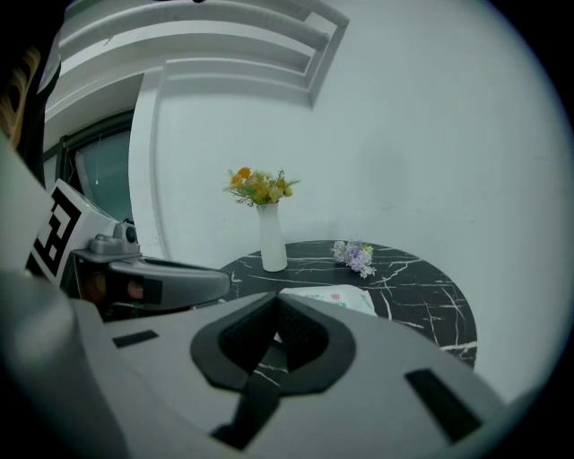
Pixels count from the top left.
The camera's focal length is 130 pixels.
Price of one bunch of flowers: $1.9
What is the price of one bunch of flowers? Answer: One bunch of flowers costs $1.9.
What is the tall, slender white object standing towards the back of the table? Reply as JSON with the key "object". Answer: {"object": "vase"}
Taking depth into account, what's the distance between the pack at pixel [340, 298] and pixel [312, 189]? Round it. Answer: 71 cm
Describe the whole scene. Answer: A round black table with white marble-like veins stands against a plain white wall. On it are a white vase of yellow and orange flowers, a small bunch of purple flowers and a flat, pale item with a printed pattern. Grey and black gripper parts fill the foreground, and there is a window on the left.
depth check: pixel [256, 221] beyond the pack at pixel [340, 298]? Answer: yes
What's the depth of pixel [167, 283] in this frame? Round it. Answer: 8 cm
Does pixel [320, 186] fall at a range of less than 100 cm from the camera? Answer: yes
